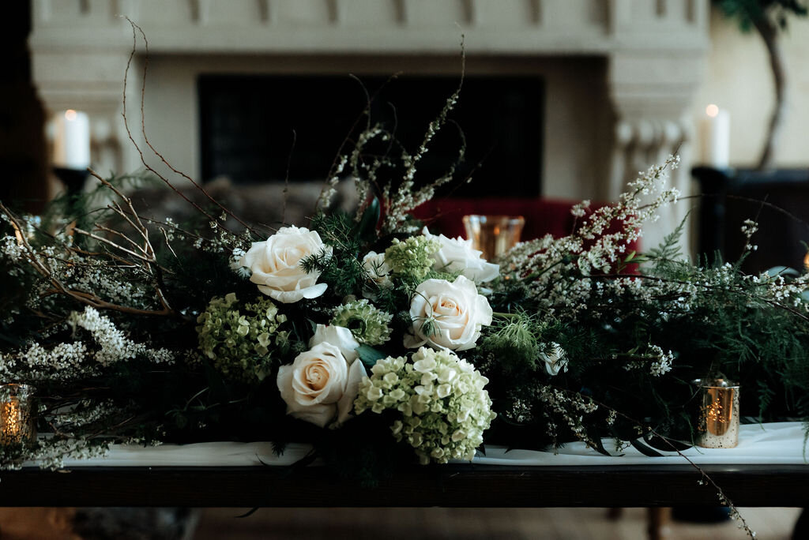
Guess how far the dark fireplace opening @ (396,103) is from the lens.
It's 3785 millimeters away.
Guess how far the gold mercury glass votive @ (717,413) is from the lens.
It's 1294 millimeters away.
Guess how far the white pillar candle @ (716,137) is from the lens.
It's 2598 millimeters away.
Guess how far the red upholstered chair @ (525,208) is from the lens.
It's 2257 millimeters away.
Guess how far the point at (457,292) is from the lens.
It's 1276 millimeters away.
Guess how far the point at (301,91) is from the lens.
It's 3763 millimeters away.
